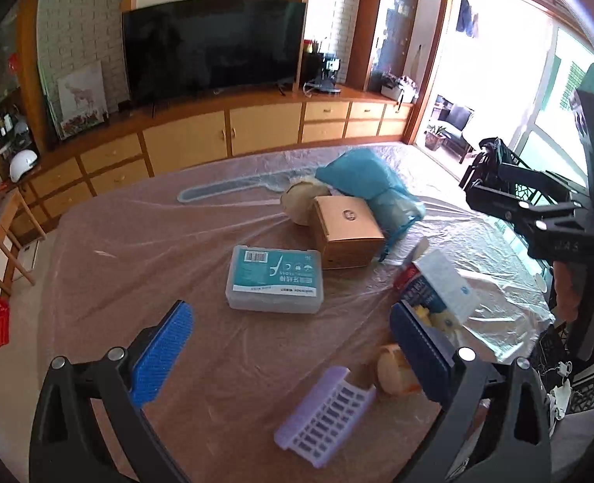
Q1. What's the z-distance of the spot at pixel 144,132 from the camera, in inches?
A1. ~44.7 inches

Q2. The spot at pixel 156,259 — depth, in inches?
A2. ~8.4 inches

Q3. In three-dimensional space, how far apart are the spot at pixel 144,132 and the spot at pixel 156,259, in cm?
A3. ~139.3 centimetres

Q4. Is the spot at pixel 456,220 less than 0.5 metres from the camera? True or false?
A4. true

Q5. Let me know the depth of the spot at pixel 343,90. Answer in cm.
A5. ~185.8 centimetres

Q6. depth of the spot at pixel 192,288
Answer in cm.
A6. ~20.0 centimetres

